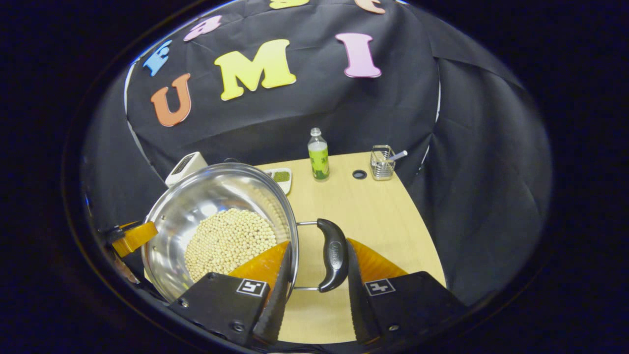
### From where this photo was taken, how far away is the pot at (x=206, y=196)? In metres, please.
0.215 metres.

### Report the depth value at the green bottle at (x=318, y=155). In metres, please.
0.493 metres.

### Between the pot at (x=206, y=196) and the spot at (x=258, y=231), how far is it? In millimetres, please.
115 millimetres.

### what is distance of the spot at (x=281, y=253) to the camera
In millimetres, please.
112 millimetres.

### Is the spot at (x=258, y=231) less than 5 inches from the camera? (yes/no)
No.

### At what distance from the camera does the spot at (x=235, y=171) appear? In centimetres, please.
20.9 centimetres.

